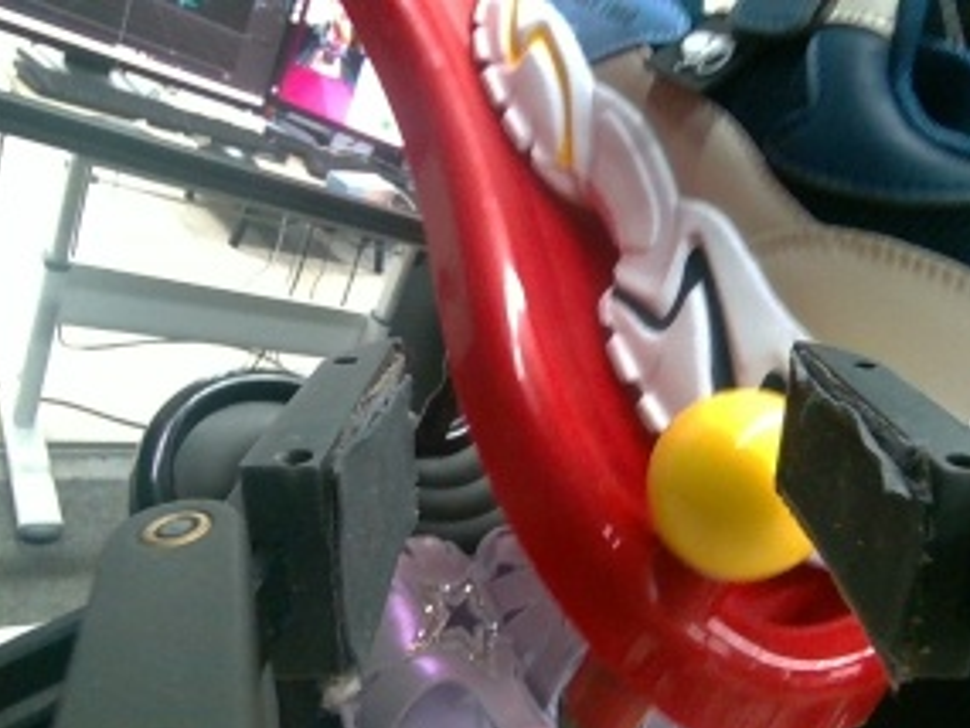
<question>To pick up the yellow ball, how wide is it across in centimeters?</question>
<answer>around 2.1 cm</answer>
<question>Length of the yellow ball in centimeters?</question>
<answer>around 3.0 cm</answer>
